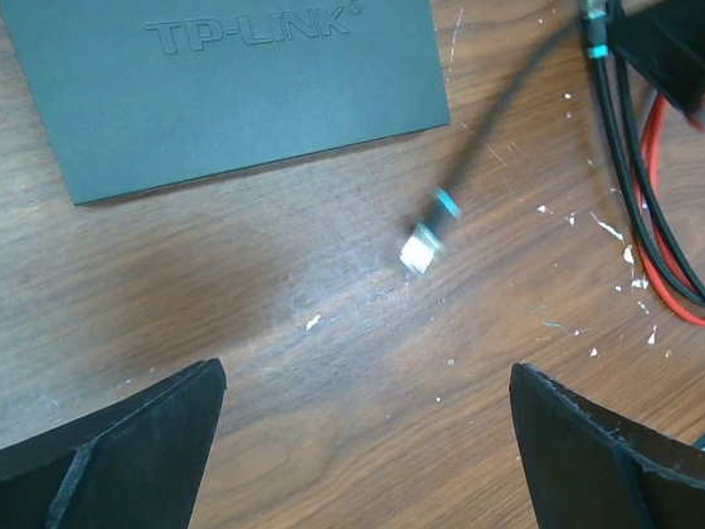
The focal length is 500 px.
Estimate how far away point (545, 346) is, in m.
0.312
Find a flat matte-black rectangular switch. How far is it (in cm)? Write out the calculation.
Location: (242, 70)
Edges: (31, 92), (432, 23)
Apparent span = sqrt((432 - 31)^2 + (92 - 23)^2) = 407 px
Actual span: about 15.6 cm
Depth = focal length * actual span / apparent span = 500 * 15.6 / 407 = 19.2 cm
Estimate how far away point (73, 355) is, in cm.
19.7
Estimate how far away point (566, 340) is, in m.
0.320
